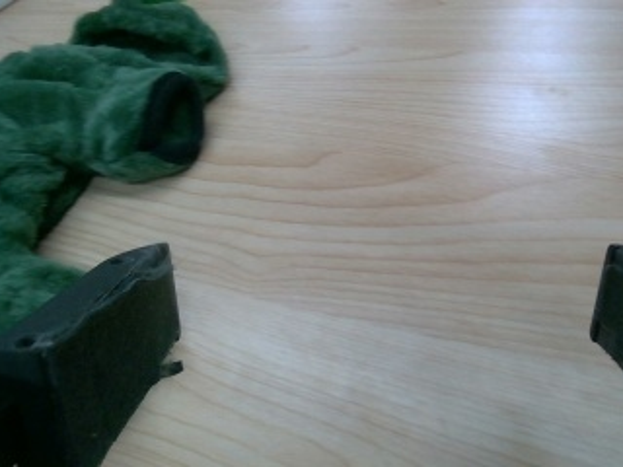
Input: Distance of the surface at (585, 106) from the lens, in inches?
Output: 7.7
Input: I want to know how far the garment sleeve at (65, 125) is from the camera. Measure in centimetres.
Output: 21.5
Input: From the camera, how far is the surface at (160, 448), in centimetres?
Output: 13.9
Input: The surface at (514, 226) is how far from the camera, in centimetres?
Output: 16.2
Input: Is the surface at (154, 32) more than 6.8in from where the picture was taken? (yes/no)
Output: yes
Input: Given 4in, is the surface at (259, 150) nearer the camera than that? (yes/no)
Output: no
